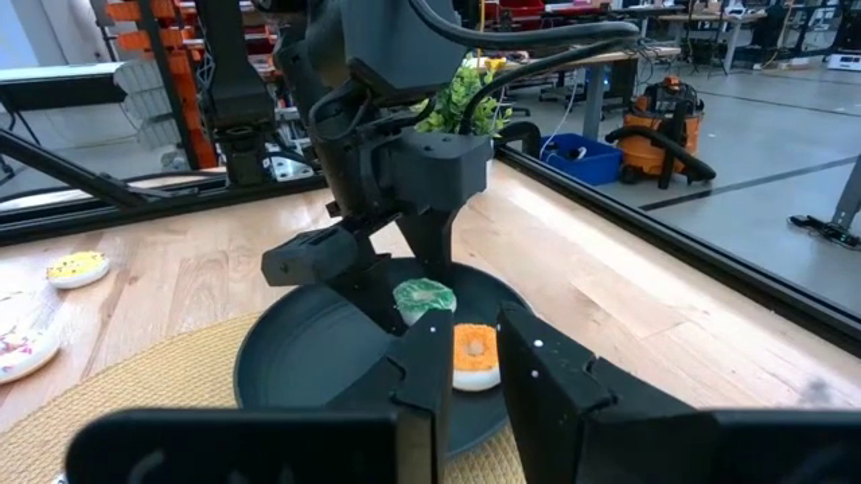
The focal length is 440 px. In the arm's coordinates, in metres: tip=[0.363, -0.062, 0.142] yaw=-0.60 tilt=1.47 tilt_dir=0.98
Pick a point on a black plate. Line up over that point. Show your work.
Black plate: pixel (315, 343)
Spot straight below the gripper: below the picture
Offset right in the picture: about -0.103 m
Offset up in the picture: about 0.155 m
Picture right, in the arm's axes = (cos(yaw), sin(yaw)) = (cos(-0.60), sin(-0.60)) = (0.825, -0.565)
Picture up, in the arm's axes = (-sin(yaw), cos(yaw)) = (0.565, 0.825)
Move = offset right * picture right + offset up * picture up = -0.103 * (0.825, -0.565) + 0.155 * (0.565, 0.825) = (0.003, 0.186) m
Goal = tip + move = (0.363, -0.062) + (0.003, 0.186) = (0.366, 0.124) m
Distance to move = sqrt(0.003^2 + 0.186^2) = 0.186 m
Lined up before the move (within 0.02 m)? 0.186 >= 0.02, so no
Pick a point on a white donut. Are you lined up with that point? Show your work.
White donut: pixel (28, 348)
Spot straight below the gripper: below the picture
Offset right in the picture: about -0.306 m
Offset up in the picture: about 0.151 m
Picture right, in the arm's axes = (cos(yaw), sin(yaw)) = (cos(-0.60), sin(-0.60)) = (0.825, -0.565)
Picture up, in the arm's axes = (-sin(yaw), cos(yaw)) = (0.565, 0.825)
Move = offset right * picture right + offset up * picture up = -0.306 * (0.825, -0.565) + 0.151 * (0.565, 0.825) = (-0.167, 0.297) m
Goal = tip + move = (0.363, -0.062) + (-0.167, 0.297) = (0.196, 0.235) m
Distance to move = sqrt((-0.167)^2 + 0.297^2) = 0.341 m
Lined up (within 0.02 m)? 0.341 >= 0.02, so no
